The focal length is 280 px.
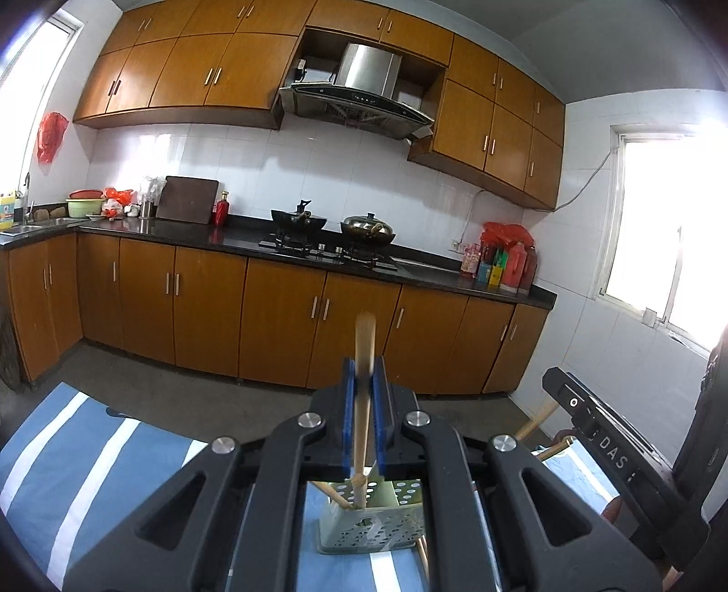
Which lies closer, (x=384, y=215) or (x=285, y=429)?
(x=285, y=429)

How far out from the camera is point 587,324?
1.338 meters

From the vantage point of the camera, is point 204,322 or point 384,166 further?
point 384,166

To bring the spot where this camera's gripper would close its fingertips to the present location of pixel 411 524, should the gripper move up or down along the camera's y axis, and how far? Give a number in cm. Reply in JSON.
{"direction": "down", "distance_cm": 20.4}

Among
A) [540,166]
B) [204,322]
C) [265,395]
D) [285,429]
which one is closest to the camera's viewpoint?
[285,429]

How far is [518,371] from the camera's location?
1767 millimetres

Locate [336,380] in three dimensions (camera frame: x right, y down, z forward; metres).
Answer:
(-0.147, 0.455, 1.481)

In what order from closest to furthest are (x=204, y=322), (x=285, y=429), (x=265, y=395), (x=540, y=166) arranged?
(x=285, y=429), (x=204, y=322), (x=265, y=395), (x=540, y=166)

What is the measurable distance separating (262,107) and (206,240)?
0.751 metres

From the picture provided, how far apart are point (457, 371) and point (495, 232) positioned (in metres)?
1.043

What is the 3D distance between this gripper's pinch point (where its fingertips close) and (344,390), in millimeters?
37

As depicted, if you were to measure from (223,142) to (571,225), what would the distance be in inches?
96.18

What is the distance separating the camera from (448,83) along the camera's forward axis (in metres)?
1.276

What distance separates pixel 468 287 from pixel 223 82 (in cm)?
183.3

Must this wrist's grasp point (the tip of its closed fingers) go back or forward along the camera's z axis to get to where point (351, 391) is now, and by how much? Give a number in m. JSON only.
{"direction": "back", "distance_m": 0.035}

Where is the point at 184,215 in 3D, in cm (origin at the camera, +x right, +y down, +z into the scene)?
(-114.1, -52.4, 147.1)

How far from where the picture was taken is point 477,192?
74.77 inches

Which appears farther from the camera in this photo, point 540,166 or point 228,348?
point 540,166

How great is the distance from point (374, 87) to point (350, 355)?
1.519m

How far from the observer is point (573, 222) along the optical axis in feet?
4.961

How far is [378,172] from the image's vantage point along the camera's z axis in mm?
1729

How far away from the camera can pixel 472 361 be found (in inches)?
64.22

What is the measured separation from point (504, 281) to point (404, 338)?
89.7 cm

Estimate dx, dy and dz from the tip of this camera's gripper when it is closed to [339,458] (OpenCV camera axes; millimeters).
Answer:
(-6, 7, -67)

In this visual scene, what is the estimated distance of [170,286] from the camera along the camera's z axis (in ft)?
3.735

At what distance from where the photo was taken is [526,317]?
1617 millimetres

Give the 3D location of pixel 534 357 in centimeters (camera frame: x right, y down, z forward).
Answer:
(124.3, 44.0, 172.6)
